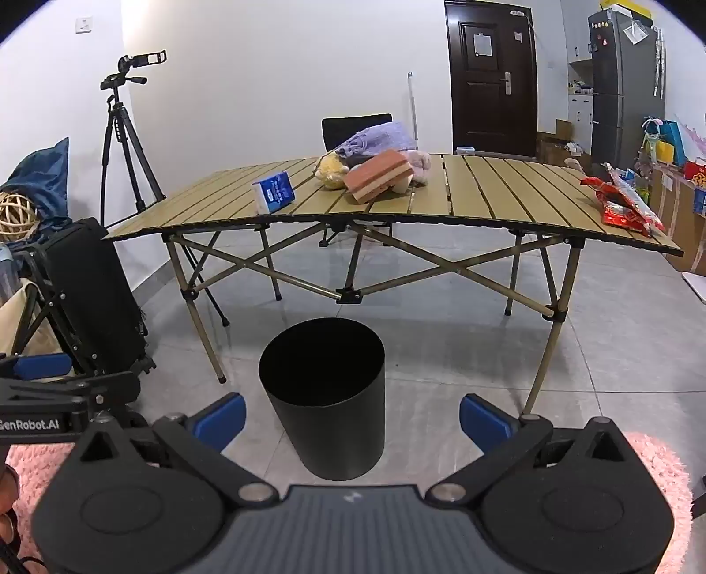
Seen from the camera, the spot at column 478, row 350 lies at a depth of 889 millimeters.
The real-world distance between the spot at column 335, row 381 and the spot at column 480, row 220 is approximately 451 millimeters.
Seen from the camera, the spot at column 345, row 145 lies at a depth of 523 millimeters.
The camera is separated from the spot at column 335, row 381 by 698 millimeters.
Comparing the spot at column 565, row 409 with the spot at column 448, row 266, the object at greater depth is the spot at column 565, row 409.
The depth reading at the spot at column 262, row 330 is 1057 millimeters.
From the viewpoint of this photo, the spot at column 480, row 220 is 400 millimeters away.
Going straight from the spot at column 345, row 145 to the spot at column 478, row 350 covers 654 millimeters.
